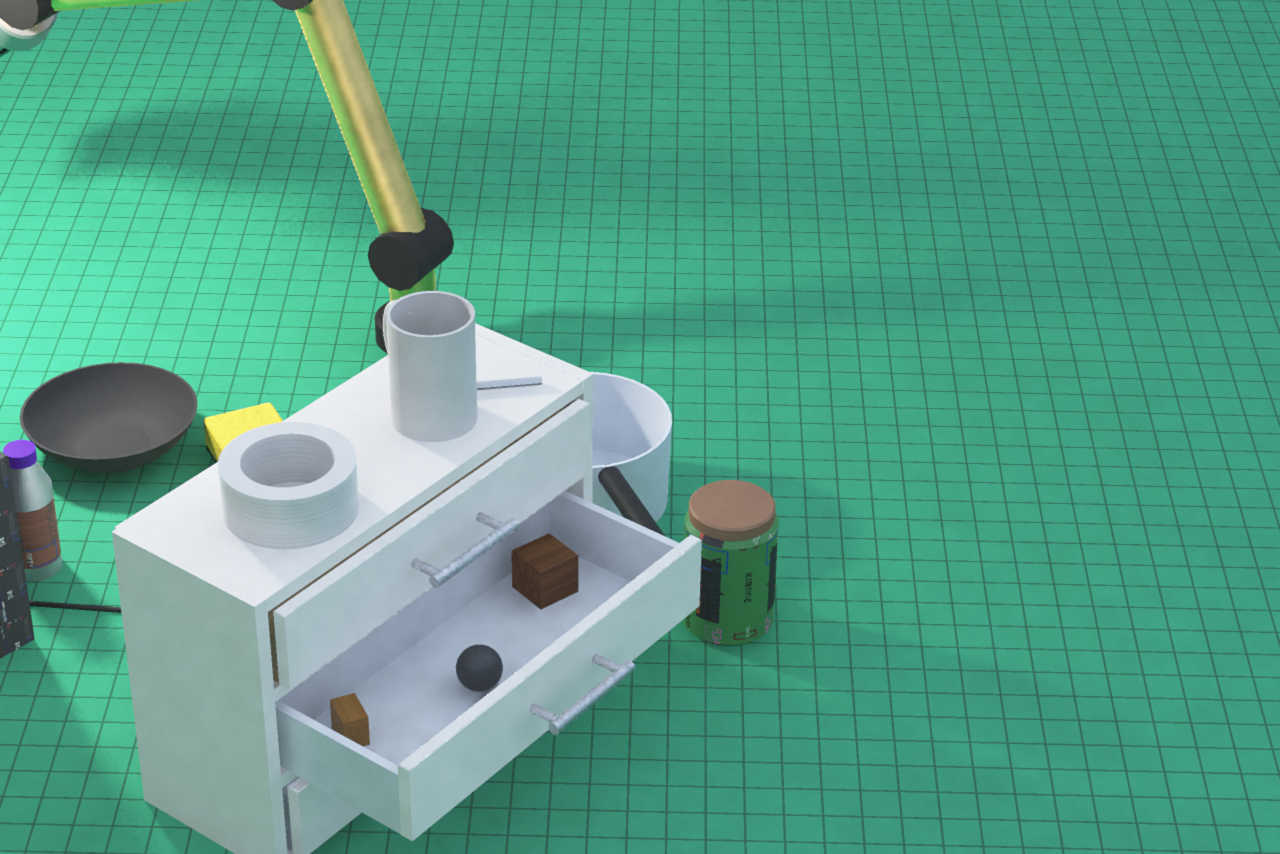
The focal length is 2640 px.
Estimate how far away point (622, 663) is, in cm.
226.1
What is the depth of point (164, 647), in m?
2.144
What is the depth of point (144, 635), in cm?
215.5
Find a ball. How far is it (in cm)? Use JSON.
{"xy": [479, 668], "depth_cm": 221.0}
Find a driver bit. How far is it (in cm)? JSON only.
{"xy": [509, 383], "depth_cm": 229.6}
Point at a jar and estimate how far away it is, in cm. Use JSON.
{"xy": [733, 561], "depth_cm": 240.0}
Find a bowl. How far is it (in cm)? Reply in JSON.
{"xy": [109, 416], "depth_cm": 275.4}
